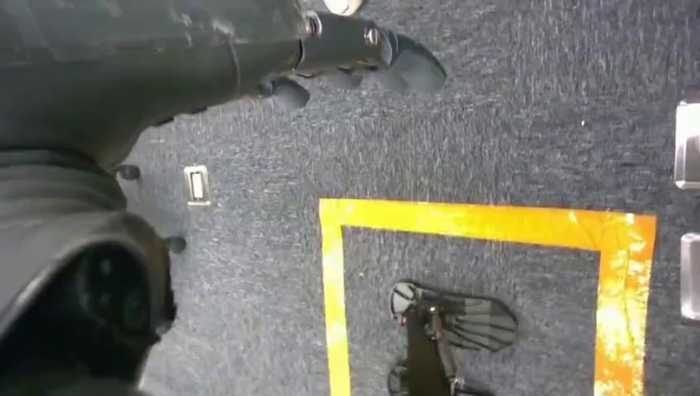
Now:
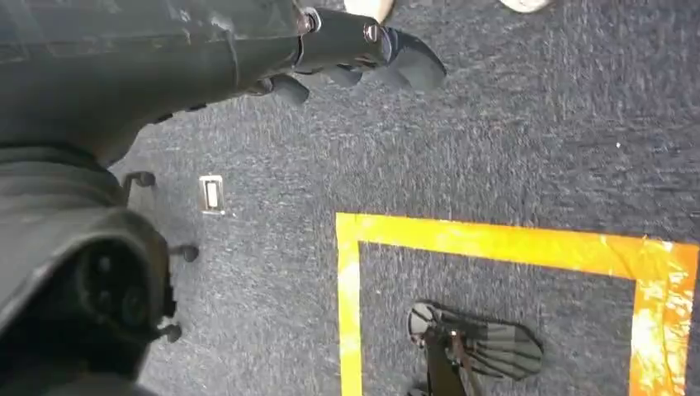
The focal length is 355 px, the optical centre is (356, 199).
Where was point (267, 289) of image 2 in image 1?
[255, 277]
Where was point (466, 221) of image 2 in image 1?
[443, 202]
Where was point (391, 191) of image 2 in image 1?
[372, 176]
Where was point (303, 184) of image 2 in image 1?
[286, 171]
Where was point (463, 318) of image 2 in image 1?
[442, 296]
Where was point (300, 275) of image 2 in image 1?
[286, 261]
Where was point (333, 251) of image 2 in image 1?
[317, 236]
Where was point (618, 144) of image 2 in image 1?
[583, 123]
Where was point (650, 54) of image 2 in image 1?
[611, 35]
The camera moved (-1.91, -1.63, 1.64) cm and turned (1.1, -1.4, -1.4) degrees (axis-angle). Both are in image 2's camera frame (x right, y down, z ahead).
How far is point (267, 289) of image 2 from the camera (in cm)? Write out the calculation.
Match in image 1: (255, 277)
Lens distortion: small
With the camera's turn undone = (255, 277) rotated by (-1.1, 1.4, 1.4) degrees = (262, 281)
Parallax in y = 281 - 289 = -8 px, too small to triangulate
Estimated depth: about 88.8 cm
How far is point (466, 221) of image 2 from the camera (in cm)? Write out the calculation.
Match in image 1: (443, 202)
Lens distortion: small
With the camera's turn undone = (443, 202) rotated by (-1.1, 1.4, 1.4) degrees = (452, 211)
Parallax in x = 452 - 466 = -14 px
Pixels from centre = 452 - 356 = 96 px
Depth = (focal length * move right - pixels from centre * move ahead) / parallax = (355 * (-1.91) - 96 * 1.64) / (-14) = (-678.05 - 157.44) / (-14) = -835.49 / (-14) = 59.7 cm
